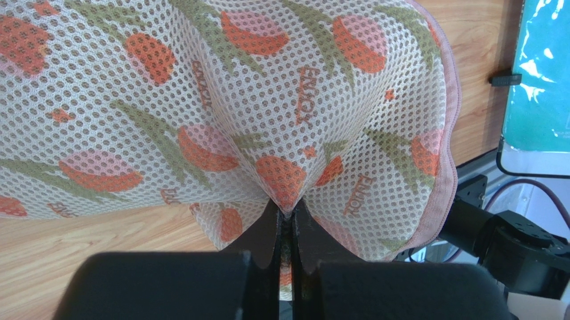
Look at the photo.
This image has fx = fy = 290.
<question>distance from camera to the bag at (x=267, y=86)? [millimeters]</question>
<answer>Around 105 millimeters.</answer>
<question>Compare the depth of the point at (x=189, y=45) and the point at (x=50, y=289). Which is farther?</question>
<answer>The point at (x=50, y=289).</answer>
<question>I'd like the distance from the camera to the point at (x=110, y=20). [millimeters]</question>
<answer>Around 105 millimeters.</answer>
